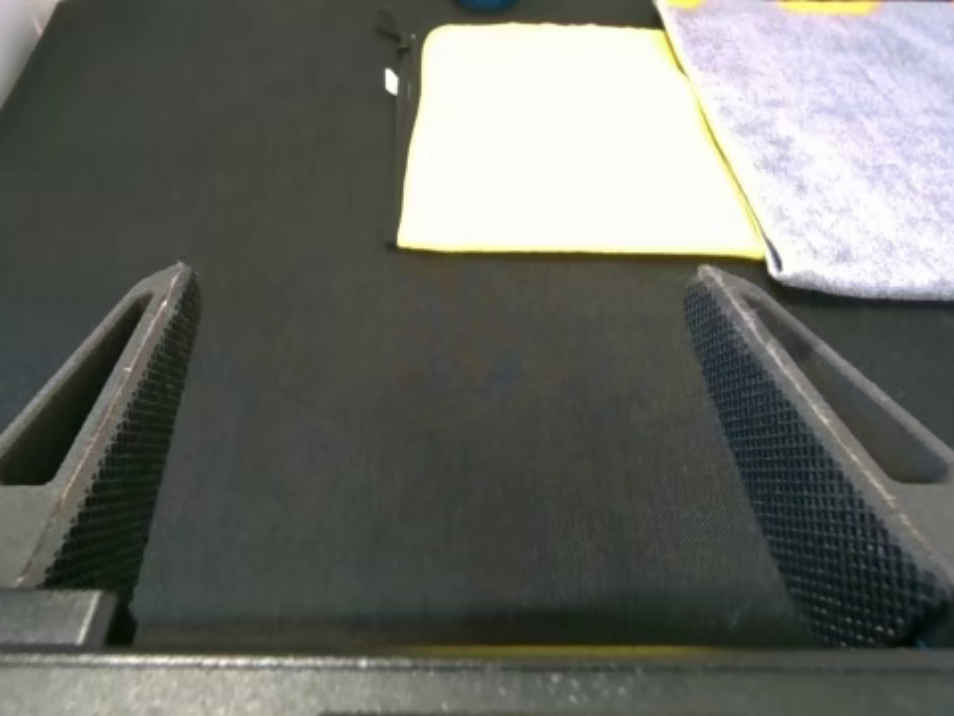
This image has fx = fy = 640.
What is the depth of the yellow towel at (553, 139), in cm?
46.8
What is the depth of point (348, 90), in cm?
51.8
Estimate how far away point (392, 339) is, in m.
0.374
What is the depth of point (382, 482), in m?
0.315
